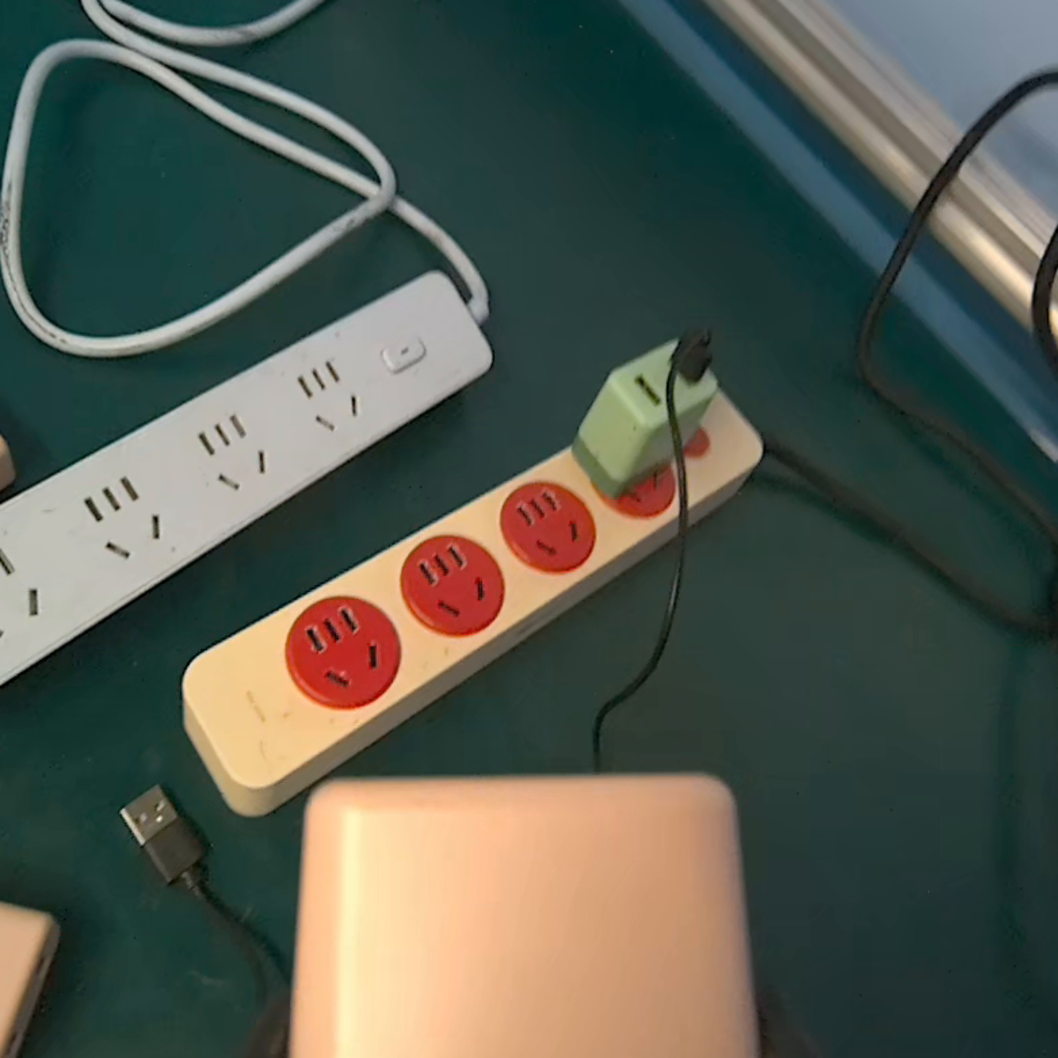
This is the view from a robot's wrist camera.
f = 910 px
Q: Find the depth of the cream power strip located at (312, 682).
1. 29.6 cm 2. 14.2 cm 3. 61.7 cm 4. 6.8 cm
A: 1. 29.6 cm
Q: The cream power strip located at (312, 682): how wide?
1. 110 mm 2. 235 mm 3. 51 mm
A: 3. 51 mm
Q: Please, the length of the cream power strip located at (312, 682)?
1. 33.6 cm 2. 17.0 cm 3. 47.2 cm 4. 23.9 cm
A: 2. 17.0 cm
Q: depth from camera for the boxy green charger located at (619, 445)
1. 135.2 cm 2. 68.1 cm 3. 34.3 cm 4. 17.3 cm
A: 3. 34.3 cm
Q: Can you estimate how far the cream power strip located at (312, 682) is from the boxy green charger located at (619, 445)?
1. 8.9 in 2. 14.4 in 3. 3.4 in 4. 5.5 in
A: 4. 5.5 in
